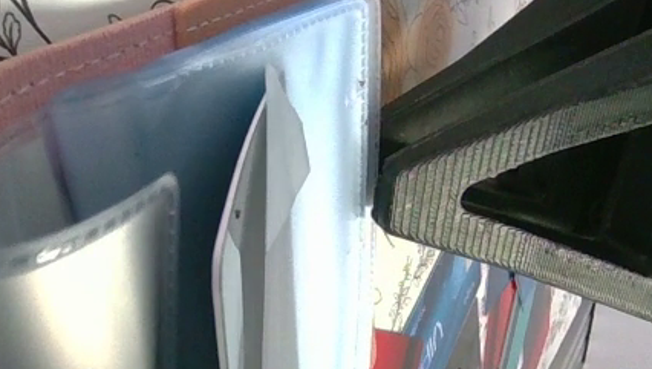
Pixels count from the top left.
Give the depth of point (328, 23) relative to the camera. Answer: 11.2cm.
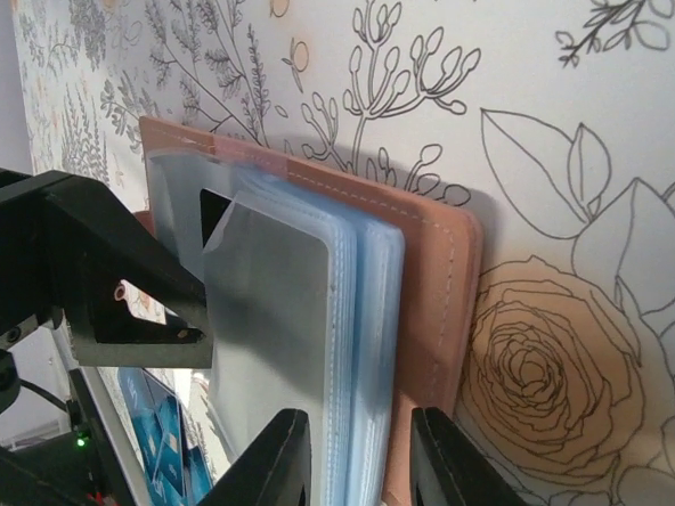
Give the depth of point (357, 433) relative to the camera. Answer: 10.4cm.
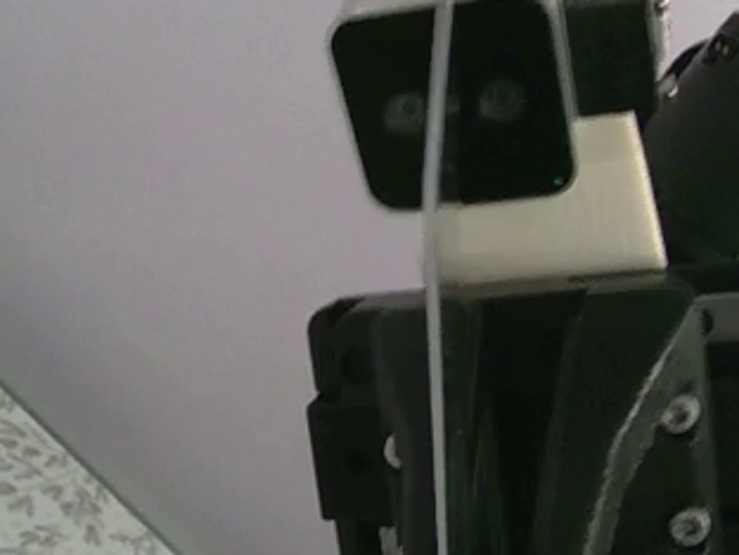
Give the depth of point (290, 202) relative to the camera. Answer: 73.1cm.
